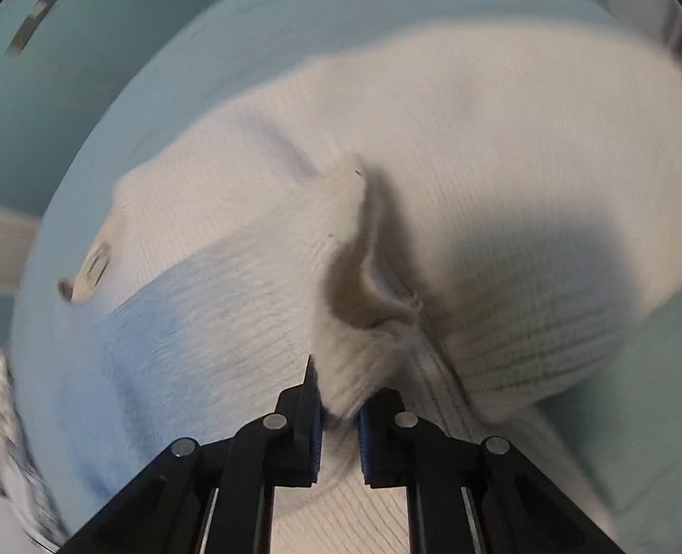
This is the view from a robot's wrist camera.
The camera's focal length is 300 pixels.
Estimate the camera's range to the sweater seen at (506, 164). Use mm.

Approximately 114 millimetres

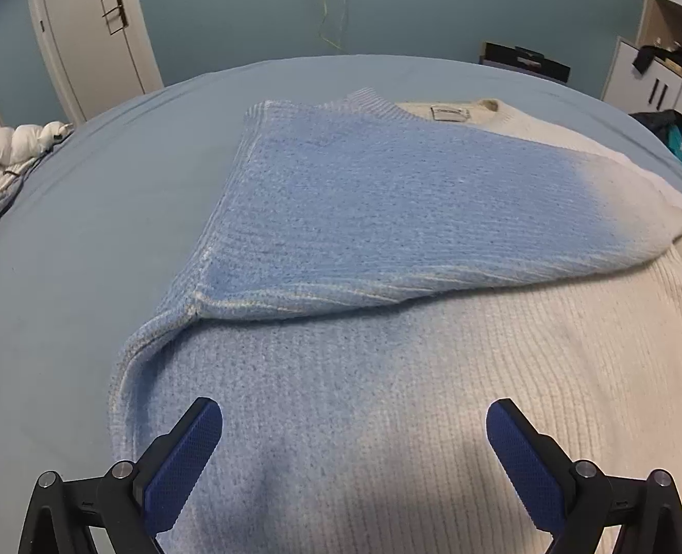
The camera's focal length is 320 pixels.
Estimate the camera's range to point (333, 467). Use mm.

Approximately 141 millimetres

